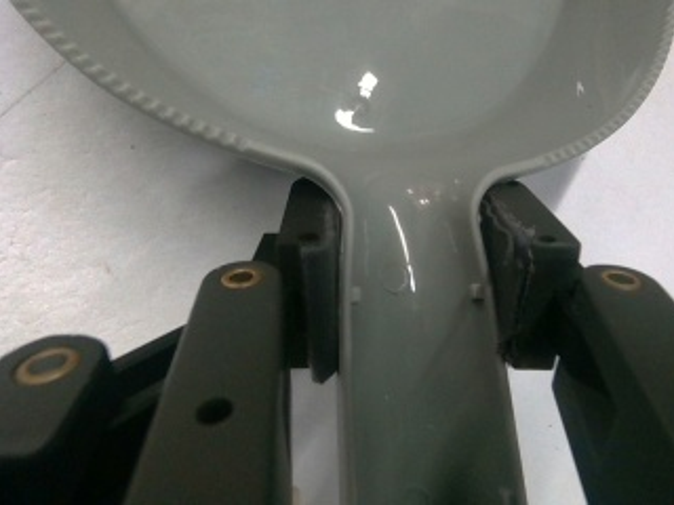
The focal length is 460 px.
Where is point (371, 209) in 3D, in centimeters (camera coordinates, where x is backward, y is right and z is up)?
(-9.6, 0.7, 0.9)

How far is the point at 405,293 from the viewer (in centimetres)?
8.9

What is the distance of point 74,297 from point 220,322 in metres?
0.061

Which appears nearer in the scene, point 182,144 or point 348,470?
point 348,470

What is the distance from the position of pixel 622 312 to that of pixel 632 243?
91 mm

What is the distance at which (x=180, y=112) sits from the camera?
0.296 feet

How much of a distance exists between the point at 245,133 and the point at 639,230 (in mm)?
127

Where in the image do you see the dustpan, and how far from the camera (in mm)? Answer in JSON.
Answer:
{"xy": [392, 64], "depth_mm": 128}

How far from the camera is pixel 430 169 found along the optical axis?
0.338 ft

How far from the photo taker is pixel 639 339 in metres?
0.061

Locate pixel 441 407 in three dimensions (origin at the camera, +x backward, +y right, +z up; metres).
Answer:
(-0.081, 0.019, -0.028)

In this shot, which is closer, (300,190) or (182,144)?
(300,190)

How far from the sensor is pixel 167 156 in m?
0.122

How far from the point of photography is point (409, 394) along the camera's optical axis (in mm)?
83

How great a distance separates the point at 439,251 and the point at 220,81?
0.069m

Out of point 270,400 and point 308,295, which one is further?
point 308,295

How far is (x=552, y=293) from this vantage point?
7.8cm

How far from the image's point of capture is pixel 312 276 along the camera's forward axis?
8.0 cm
